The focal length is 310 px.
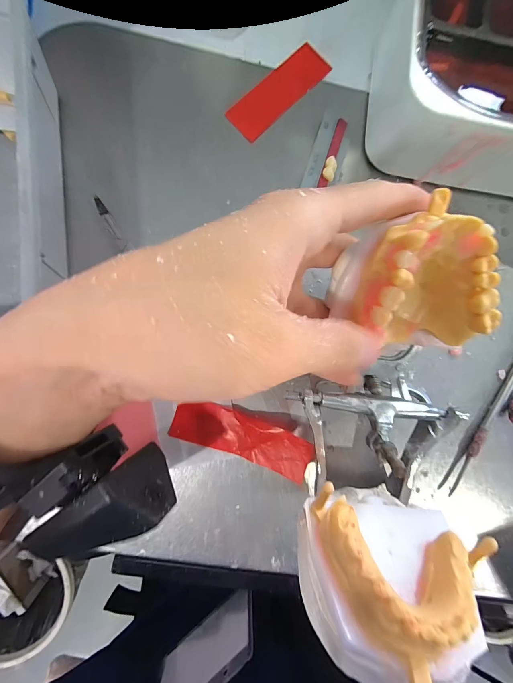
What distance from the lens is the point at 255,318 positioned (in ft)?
0.28

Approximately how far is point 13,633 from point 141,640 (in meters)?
0.61

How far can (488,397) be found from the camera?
0.21 m

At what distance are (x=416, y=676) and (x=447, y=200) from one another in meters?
0.18

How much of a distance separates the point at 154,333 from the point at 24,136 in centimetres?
11.8

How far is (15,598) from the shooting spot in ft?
2.40

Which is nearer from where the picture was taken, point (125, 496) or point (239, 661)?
point (125, 496)

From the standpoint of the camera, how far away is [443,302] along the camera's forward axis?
0.464ft

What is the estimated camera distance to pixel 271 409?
19.3 cm

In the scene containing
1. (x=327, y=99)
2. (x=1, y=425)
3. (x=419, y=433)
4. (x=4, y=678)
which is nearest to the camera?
(x=1, y=425)

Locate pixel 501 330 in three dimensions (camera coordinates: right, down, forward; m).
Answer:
(0.168, -0.008, 0.214)

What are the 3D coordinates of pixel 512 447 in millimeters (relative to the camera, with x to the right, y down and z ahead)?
(175, 72, 213)

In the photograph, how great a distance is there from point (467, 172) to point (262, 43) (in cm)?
16.4

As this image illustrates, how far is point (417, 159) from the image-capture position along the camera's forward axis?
0.653 ft

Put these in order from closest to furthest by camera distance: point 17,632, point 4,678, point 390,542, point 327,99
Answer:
point 390,542, point 327,99, point 4,678, point 17,632

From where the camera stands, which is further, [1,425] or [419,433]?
[419,433]

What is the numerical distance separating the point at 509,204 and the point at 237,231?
238mm

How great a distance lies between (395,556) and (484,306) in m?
0.12

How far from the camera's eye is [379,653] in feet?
0.38

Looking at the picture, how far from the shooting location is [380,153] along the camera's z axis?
201 millimetres

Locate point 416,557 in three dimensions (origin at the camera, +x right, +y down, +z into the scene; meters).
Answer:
(0.073, 0.098, 0.141)

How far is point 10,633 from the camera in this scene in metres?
0.70

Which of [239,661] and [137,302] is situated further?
[239,661]
